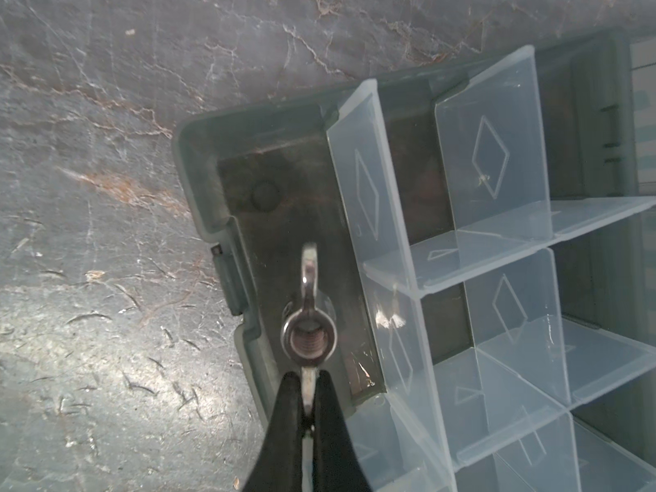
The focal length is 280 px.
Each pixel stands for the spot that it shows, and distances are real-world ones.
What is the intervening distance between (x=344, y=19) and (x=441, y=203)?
108 millimetres

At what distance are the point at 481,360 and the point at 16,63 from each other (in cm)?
26.7

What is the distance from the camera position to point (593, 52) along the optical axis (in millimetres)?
140

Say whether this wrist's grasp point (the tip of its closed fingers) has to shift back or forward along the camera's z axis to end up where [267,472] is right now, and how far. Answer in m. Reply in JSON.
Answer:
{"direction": "back", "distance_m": 0.037}

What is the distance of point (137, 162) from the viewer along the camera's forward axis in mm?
121

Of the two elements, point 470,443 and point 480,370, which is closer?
point 470,443

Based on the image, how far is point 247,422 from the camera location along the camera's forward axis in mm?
152

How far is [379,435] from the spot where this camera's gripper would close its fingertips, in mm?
68

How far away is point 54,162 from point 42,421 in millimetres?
114

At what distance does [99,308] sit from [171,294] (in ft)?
0.107

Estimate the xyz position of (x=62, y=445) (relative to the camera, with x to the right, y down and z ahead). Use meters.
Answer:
(-0.129, 0.090, 0.127)

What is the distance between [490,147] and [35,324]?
0.222 meters

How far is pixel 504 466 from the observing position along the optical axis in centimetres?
18.8

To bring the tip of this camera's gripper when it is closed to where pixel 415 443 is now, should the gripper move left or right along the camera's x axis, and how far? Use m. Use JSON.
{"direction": "right", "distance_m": 0.047}

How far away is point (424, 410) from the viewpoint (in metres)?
0.121

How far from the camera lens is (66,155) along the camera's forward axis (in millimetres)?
113

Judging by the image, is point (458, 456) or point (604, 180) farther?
point (604, 180)

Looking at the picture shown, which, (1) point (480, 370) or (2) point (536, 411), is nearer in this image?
(2) point (536, 411)

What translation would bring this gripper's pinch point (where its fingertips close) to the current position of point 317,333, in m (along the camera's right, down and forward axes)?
(0.004, -0.017, 0.007)

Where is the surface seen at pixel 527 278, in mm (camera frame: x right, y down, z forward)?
(89, 13, 132)

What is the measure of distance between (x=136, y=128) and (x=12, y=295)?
0.293 ft

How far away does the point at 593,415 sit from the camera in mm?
196

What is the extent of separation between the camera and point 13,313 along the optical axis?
0.114 metres

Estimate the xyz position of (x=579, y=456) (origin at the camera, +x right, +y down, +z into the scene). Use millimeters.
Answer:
(153, 120, 185)

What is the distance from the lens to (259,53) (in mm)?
131
